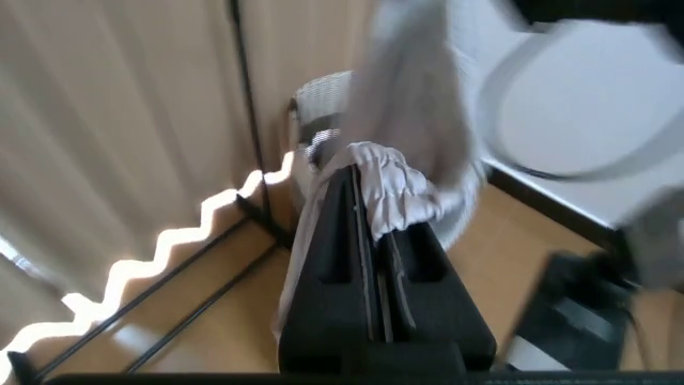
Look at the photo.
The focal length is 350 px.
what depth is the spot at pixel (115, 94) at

The spot at pixel (115, 94) sits about 0.77 metres away.

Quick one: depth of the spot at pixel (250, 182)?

Estimated at 1.31 metres.

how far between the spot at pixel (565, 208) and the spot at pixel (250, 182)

roughly 1.19 metres

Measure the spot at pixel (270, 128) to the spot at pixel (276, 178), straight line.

I get 0.21 metres.

